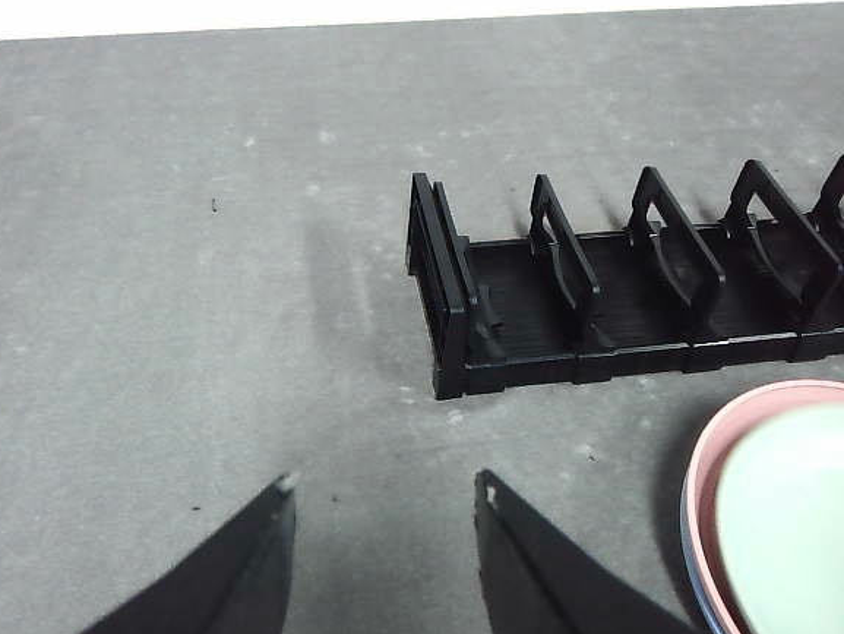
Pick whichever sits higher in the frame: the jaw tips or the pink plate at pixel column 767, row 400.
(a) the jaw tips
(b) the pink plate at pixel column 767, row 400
b
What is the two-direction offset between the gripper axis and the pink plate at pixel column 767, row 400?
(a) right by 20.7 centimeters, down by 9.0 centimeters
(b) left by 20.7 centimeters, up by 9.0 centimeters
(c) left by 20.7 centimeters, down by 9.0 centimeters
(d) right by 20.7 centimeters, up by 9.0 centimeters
a
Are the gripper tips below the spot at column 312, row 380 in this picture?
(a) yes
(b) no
a
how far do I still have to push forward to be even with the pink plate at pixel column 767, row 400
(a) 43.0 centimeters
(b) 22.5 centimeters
b
